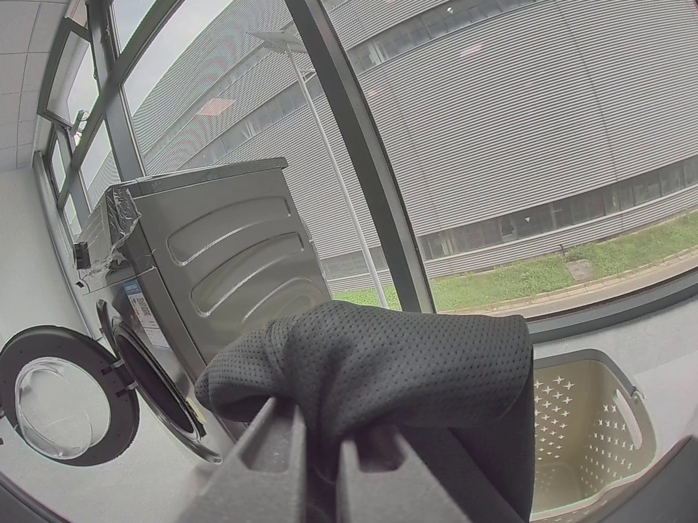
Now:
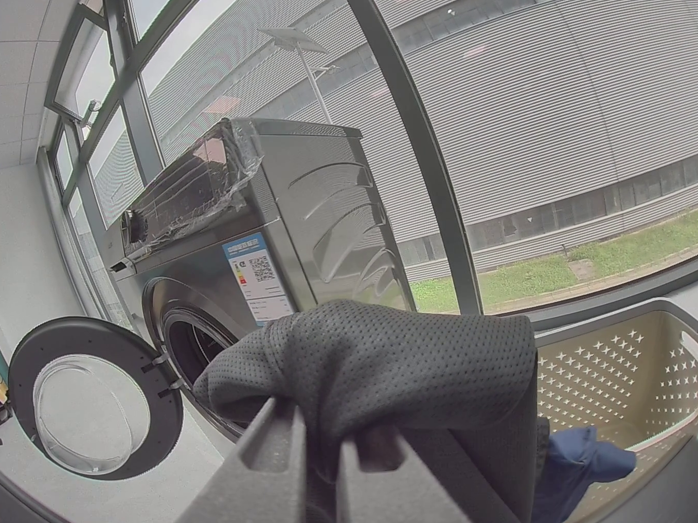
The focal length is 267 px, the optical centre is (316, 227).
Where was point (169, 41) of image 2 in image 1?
[146, 56]
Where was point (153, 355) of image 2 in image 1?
[111, 359]
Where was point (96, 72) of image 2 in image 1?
[84, 82]
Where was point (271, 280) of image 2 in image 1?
[150, 315]
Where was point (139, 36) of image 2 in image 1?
[120, 49]
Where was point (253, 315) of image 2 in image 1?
[150, 340]
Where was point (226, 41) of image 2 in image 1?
[194, 58]
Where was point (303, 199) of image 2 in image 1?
[184, 246]
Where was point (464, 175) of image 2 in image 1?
[414, 192]
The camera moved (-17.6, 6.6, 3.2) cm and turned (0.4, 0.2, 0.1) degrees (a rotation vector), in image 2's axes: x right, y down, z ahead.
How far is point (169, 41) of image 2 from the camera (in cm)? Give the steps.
Same point in image 1: (146, 56)
Lens distortion: too large to triangulate
Depth by eye: about 125.6 cm
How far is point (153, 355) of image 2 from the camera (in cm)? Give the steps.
Same point in image 1: (111, 359)
Lens distortion: too large to triangulate
Depth by eye: about 53.4 cm
